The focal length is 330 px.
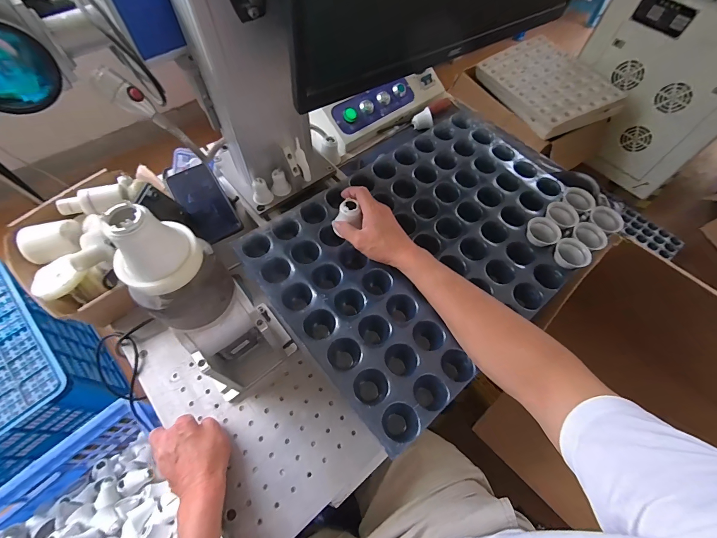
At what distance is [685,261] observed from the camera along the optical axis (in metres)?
1.763

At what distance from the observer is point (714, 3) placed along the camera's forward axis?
1.187 meters

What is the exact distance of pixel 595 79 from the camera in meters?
1.493

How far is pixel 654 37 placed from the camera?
1.358 m

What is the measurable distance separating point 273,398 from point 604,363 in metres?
0.976

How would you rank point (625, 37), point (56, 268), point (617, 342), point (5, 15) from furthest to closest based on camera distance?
point (625, 37) > point (617, 342) > point (56, 268) > point (5, 15)

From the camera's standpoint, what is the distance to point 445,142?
2.116ft

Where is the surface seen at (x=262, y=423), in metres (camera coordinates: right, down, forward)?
(-0.133, 0.212, 0.451)

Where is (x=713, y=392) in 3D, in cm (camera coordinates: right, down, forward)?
(85.1, 29.4, 78.5)

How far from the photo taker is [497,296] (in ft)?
1.627

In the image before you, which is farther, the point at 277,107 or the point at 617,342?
the point at 617,342

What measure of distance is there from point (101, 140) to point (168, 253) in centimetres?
158.3

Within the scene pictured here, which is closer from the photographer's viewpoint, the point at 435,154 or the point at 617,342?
the point at 435,154

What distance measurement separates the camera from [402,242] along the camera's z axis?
0.462 m

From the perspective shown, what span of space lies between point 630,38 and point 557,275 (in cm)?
161.3

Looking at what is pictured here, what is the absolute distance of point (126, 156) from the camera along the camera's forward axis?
1491 millimetres

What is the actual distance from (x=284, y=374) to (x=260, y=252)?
0.195m

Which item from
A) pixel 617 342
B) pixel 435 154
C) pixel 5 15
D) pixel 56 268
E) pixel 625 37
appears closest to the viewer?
pixel 5 15

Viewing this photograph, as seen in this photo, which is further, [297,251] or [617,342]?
[617,342]

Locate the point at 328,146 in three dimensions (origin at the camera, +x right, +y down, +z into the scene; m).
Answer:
(-0.062, -0.251, 0.669)

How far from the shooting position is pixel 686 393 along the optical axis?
833 mm

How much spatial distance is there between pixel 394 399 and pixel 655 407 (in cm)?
93.0

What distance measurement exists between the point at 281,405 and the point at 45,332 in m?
1.049
